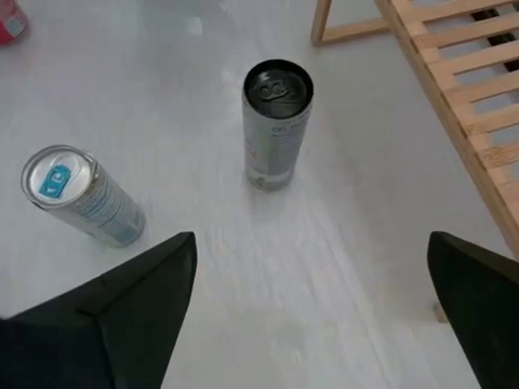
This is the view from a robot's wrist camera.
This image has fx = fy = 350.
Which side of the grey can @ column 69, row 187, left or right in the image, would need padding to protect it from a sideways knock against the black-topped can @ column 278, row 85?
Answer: right
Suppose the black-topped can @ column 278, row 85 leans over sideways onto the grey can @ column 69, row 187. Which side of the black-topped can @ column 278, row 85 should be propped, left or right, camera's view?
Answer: left
